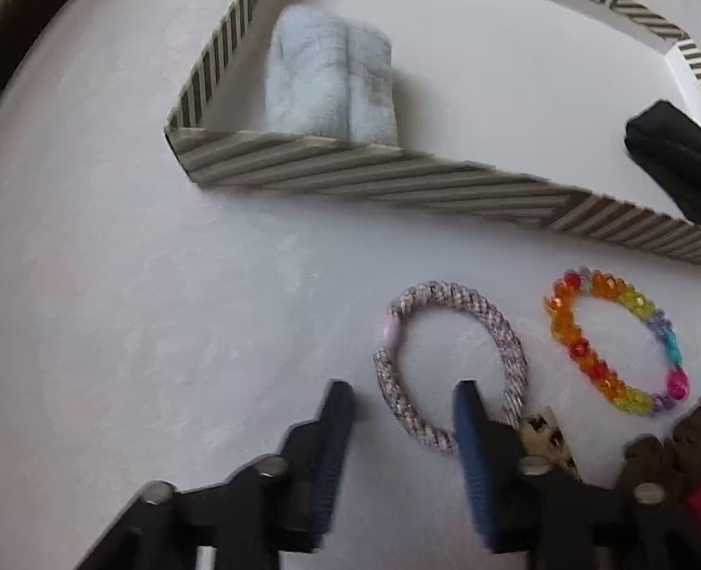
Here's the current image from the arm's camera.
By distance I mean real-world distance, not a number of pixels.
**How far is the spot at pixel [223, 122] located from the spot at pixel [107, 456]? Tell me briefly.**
It's about 14.2 cm.

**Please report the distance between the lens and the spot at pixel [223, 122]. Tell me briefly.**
Roughly 15.1 cm.

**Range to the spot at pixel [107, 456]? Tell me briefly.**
Around 11.8 cm.

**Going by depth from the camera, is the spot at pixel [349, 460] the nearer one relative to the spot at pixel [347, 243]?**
yes

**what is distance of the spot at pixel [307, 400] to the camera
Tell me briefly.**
Estimated at 12.9 cm.

